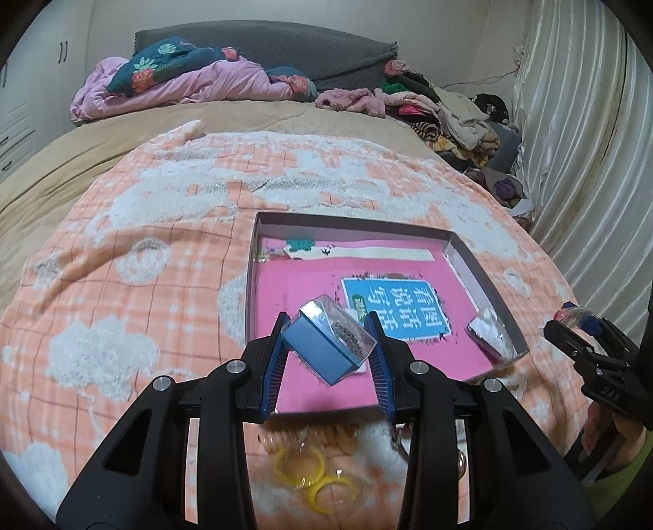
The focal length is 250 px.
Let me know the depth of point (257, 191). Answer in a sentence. It's roughly 15.5 inches from the lens.
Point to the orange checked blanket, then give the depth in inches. (123, 285), 8.4 inches
